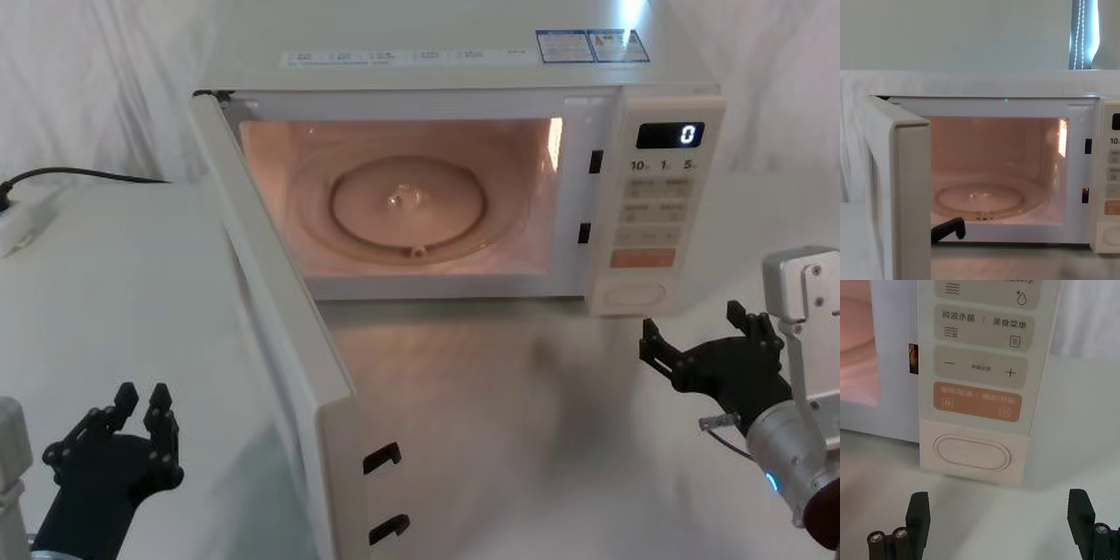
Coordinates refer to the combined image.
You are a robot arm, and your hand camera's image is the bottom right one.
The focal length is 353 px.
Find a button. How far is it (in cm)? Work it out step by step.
Location: (971, 455)
Endpoints: (934, 446), (1010, 460)
Apparent size = √((1010 - 934)² + (460 - 446)²) = 77 px
Physical size ≈ 5.8 cm
Distance = focal length × physical size / apparent size = 353 × 5.8 / 77 = 26.6 cm
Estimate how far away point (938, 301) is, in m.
0.204
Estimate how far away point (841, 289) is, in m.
0.510
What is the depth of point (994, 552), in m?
0.242
